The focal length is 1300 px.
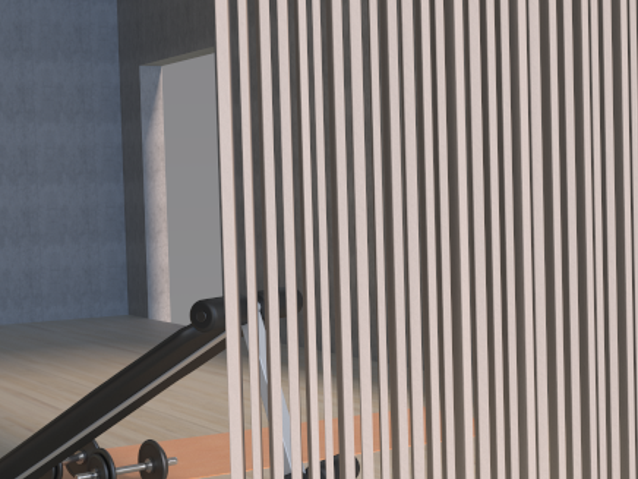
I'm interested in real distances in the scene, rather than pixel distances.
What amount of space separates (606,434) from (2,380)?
18.5 ft

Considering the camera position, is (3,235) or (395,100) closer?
(395,100)

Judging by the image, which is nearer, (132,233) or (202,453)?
(202,453)

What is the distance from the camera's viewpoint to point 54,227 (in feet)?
35.1

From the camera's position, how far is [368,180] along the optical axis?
756cm

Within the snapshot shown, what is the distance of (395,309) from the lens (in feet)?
6.19

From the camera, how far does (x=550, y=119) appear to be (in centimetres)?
202

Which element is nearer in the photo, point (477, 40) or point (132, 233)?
point (477, 40)

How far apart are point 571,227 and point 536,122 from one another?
179 mm

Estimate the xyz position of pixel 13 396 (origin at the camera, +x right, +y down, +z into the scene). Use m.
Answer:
(-1.56, 0.80, 6.68)

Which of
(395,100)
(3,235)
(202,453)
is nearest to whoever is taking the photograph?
(395,100)

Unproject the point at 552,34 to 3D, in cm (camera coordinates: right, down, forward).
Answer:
(36, -32, 202)

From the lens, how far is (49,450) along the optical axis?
3688 millimetres

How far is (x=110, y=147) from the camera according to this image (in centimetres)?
1092

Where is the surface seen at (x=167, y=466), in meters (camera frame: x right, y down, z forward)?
(-0.52, 0.77, 4.42)

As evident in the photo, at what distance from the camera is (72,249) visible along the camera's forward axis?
10777 millimetres

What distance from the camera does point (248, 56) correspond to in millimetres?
1769

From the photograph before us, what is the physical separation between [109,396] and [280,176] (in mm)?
5135

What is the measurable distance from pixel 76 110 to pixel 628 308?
29.8 feet

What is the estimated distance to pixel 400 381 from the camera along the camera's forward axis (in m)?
1.89

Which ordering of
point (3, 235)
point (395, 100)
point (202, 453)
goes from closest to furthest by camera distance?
point (395, 100) < point (202, 453) < point (3, 235)

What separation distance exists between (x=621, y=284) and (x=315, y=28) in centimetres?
70

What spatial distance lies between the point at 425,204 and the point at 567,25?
0.38 m
